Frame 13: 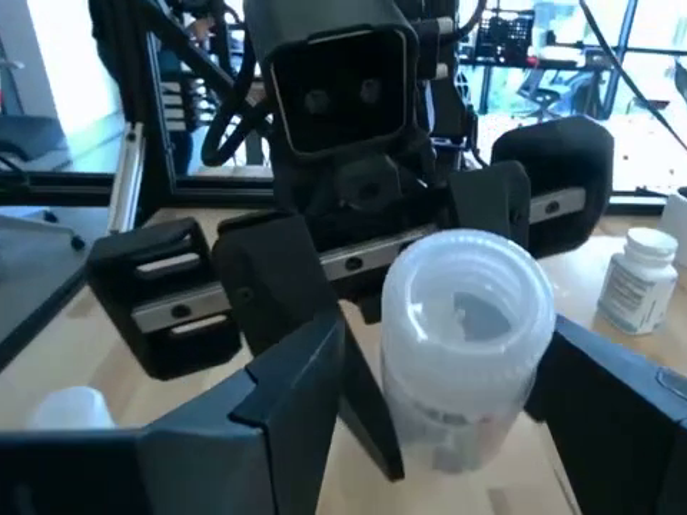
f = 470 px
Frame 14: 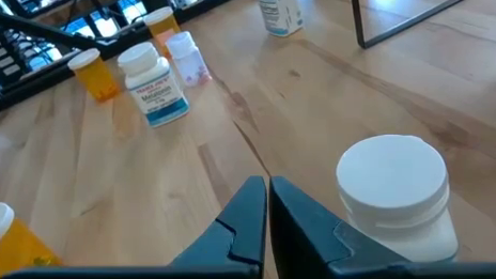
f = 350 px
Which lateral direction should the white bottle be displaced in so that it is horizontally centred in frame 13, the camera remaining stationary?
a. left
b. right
a. left
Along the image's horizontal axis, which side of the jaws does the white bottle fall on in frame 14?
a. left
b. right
b. right
